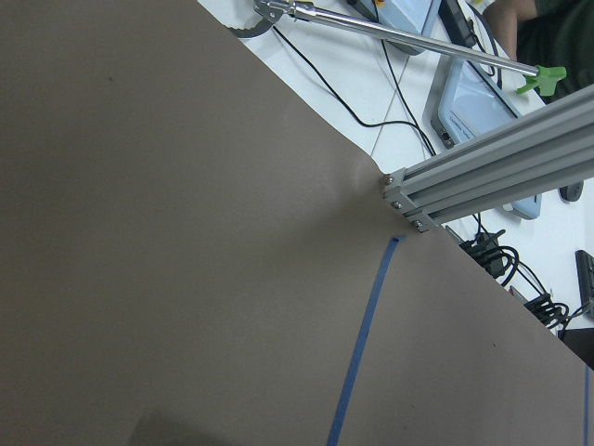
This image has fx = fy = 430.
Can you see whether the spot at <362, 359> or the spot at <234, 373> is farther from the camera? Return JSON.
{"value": "spot at <362, 359>"}
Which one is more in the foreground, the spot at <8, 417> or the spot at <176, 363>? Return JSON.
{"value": "spot at <8, 417>"}
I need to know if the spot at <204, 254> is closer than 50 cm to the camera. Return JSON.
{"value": true}
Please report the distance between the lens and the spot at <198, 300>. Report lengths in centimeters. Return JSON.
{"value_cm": 29.5}
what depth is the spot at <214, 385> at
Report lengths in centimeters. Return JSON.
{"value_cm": 28.6}
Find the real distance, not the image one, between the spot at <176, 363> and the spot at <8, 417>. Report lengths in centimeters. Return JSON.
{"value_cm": 9.1}
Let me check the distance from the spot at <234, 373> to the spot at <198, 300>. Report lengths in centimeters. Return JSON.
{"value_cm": 5.6}
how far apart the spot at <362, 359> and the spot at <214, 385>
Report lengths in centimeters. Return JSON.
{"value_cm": 13.7}
